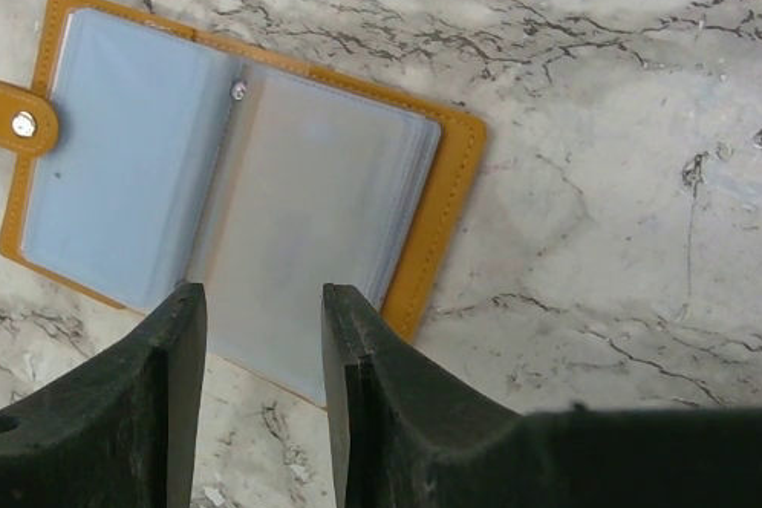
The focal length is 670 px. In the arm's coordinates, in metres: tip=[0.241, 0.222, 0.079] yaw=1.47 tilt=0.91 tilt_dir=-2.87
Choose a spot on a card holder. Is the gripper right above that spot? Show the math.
Card holder: pixel (283, 190)
Going straight down, the gripper lands at: (357, 263)
Error right in the image ≈ -0.024 m
Error up in the image ≈ 0.023 m
Image right, in the arm's axes = (cos(yaw), sin(yaw)) = (cos(1.47), sin(1.47)) = (0.101, 0.995)
Image up, in the arm's axes = (-sin(yaw), cos(yaw)) = (-0.995, 0.101)
Move = error right × image right + error up × image up = -0.024 × (0.101, 0.995) + 0.023 × (-0.995, 0.101) = (-0.025, -0.022) m
New position = tip + move = (0.241, 0.222) + (-0.025, -0.022) = (0.216, 0.200) m
Distance to move = √((-0.025)² + (-0.022)²) = 0.033 m
Lined up (within 0.02 m)? 0.033 ≥ 0.02, so no
